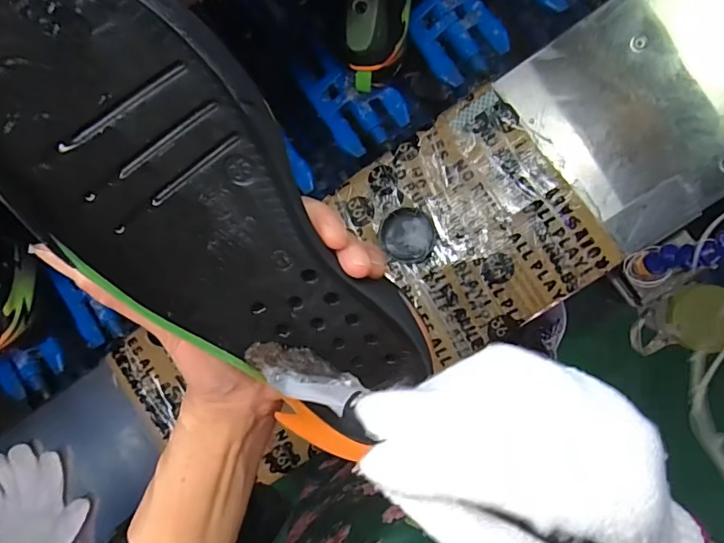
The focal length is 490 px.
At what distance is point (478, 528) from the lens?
0.183 meters

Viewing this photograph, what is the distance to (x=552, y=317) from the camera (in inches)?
44.96

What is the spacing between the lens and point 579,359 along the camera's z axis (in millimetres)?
1155

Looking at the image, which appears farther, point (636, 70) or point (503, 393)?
point (636, 70)

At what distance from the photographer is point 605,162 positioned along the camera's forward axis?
0.510 meters

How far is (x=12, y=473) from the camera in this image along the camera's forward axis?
25.09 inches

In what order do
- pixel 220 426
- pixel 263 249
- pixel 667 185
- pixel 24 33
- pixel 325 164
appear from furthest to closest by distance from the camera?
pixel 325 164 > pixel 667 185 > pixel 220 426 > pixel 263 249 > pixel 24 33

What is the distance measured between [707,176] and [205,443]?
0.530m

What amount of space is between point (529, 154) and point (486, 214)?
0.258 feet

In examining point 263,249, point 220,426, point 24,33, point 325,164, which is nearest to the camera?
point 24,33

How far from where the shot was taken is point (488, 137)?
528mm

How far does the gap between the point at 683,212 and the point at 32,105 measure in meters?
0.550

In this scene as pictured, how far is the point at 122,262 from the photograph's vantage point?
0.679 feet

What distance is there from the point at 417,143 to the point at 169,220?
15.04 inches

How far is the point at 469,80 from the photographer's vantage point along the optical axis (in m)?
0.568

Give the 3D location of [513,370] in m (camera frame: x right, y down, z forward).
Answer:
(0.061, 0.040, 0.192)

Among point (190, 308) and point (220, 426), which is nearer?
point (190, 308)

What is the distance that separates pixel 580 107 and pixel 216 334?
46.3 centimetres

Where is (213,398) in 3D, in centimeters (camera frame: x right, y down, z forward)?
(-7.4, 6.4, 25.0)

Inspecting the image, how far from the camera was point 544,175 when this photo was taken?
516mm

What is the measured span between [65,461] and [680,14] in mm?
1481

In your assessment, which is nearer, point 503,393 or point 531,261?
point 503,393

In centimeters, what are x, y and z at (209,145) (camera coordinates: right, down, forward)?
(-5.8, -4.8, 19.1)
